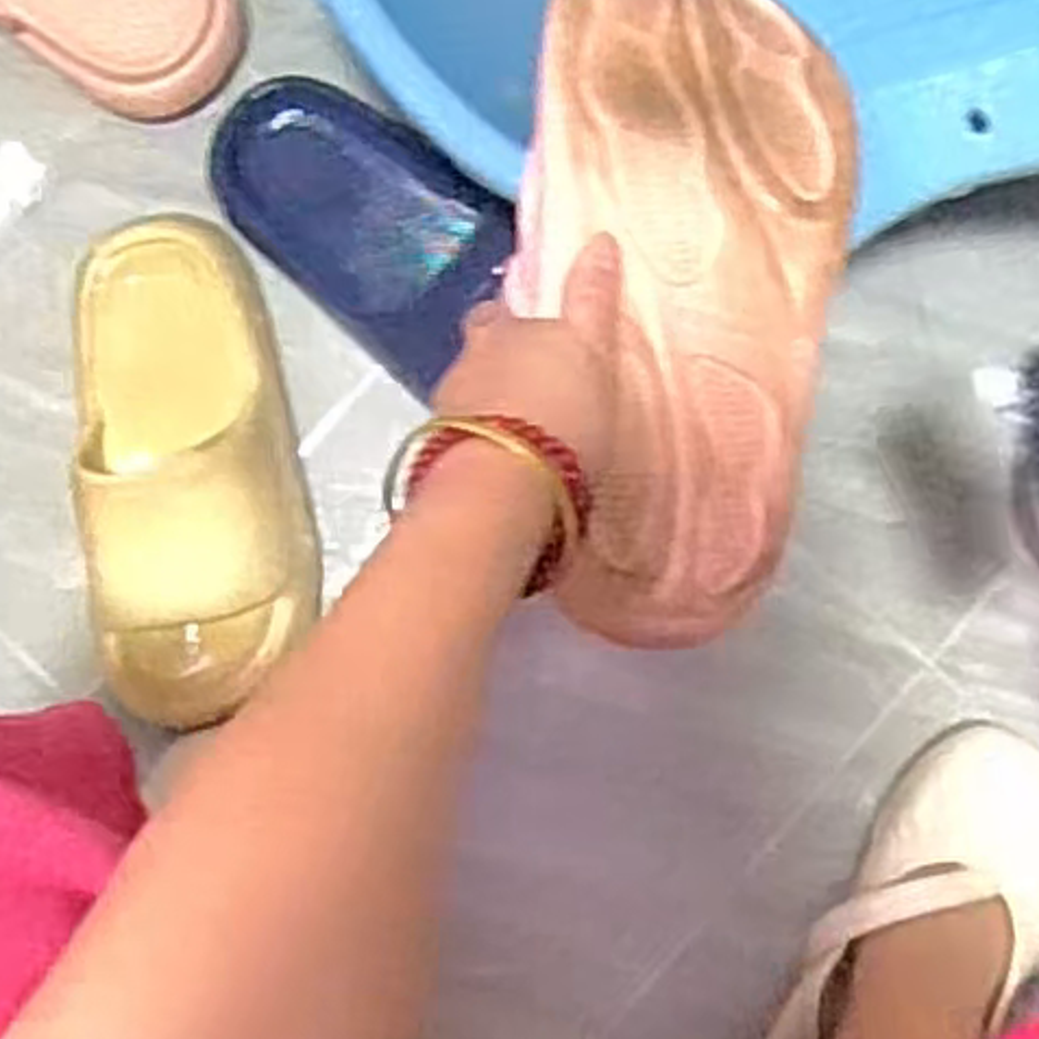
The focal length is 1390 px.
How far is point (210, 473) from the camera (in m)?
0.639
